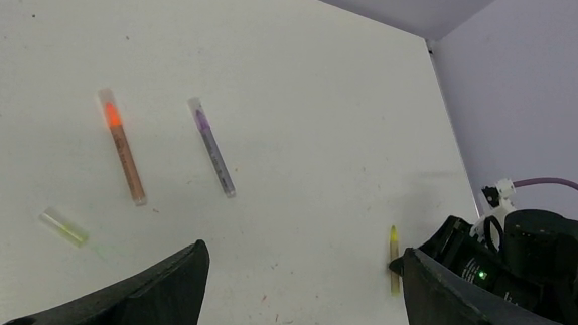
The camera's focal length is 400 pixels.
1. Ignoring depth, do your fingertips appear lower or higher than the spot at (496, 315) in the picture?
Higher
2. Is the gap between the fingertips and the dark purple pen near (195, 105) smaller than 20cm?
Nope
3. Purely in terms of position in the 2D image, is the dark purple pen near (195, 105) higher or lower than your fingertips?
Higher
